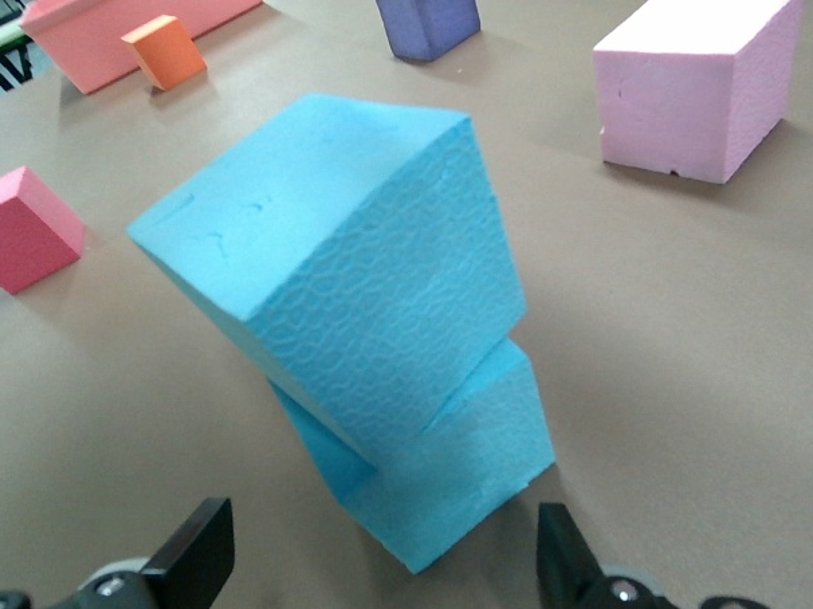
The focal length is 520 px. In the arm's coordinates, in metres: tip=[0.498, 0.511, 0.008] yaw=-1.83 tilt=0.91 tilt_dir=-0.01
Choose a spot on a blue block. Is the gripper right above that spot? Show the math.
Blue block: at (482, 450)
Where the gripper would land: (390, 513)
Gap right in the image ≈ 0.034 m
Gap up in the image ≈ 0.007 m
Image right, in the arm's axes = (cos(yaw), sin(yaw)) = (cos(-1.83), sin(-1.83)) = (-0.256, -0.967)
Image up, in the arm's axes = (-sin(yaw), cos(yaw)) = (0.967, -0.256)
Move = gap right × image right + gap up × image up = 0.034 × (-0.256, -0.967) + 0.007 × (0.967, -0.256) = (-0.002, -0.035) m
Target = tip + move = (0.498, 0.511) + (-0.002, -0.035) = (0.496, 0.476) m
Distance to move = √((-0.002)² + (-0.035)²) = 0.035 m
Lined up (within 0.02 m)? 0.035 ≥ 0.02, so no
